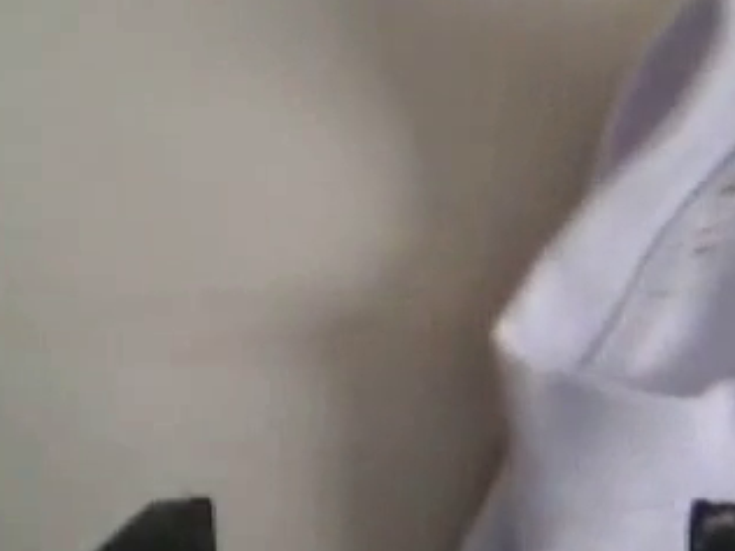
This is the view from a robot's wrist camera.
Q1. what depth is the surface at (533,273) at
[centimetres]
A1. 16.2

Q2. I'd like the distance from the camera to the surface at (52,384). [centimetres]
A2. 15.2

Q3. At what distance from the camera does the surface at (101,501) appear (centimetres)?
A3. 15.3

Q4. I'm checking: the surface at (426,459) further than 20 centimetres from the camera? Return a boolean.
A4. False

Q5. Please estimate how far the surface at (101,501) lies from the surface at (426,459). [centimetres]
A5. 4.6

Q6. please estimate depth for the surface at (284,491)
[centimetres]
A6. 16.0

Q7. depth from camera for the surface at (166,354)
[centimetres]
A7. 15.7

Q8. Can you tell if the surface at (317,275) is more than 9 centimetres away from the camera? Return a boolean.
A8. True

